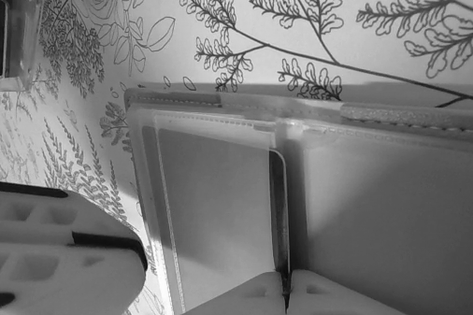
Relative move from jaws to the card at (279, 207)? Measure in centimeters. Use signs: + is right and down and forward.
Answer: [-0.2, -1.6, 1.4]
